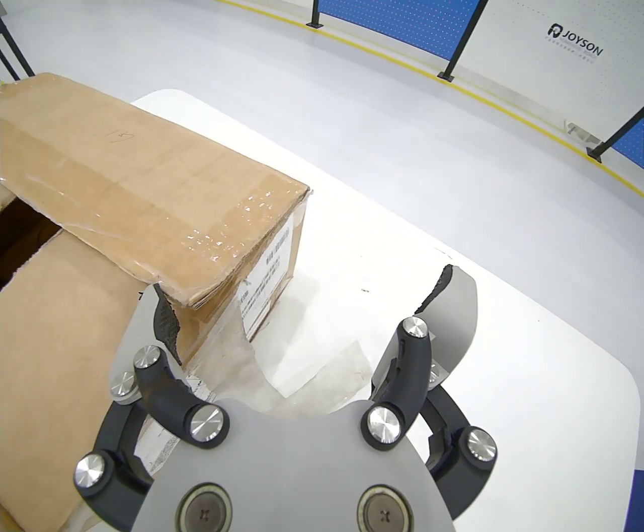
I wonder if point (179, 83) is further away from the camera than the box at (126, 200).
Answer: yes
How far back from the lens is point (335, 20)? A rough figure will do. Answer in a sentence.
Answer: Looking through the camera, point (335, 20) is about 2.21 metres away.
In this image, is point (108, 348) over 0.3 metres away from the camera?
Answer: no
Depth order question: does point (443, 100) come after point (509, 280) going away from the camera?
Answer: yes
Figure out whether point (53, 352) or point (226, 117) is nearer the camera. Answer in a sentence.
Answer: Measured from the camera, the closer of point (226, 117) and point (53, 352) is point (53, 352).
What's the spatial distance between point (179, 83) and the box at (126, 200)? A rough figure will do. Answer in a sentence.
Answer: distance from point (179, 83) to the box at (126, 200) is roughly 2.06 metres
